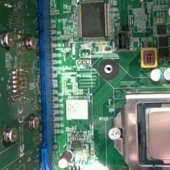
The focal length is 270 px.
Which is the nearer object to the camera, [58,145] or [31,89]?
[31,89]

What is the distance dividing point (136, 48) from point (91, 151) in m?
0.07

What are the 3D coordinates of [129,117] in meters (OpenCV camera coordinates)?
(0.026, 0.019, 0.155)

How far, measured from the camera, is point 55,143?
17.0cm

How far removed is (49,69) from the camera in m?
0.16

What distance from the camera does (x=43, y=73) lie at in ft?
0.52

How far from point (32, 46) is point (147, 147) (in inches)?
3.32

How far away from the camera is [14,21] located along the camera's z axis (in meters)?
0.13

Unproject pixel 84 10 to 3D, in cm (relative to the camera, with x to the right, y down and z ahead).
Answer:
(0.0, -4.4, 15.9)

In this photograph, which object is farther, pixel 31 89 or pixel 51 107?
pixel 51 107

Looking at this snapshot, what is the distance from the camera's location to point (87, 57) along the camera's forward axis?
0.16 meters

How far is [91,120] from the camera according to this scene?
16.4cm

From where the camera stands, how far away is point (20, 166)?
136mm

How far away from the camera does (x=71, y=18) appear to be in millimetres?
162

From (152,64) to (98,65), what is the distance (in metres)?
0.03

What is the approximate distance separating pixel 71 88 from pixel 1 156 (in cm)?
5.9

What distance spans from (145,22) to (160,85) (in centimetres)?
3.8

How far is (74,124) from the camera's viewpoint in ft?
0.55

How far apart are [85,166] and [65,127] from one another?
27 millimetres

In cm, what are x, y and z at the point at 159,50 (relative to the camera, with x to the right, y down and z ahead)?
(4.2, -2.0, 15.0)
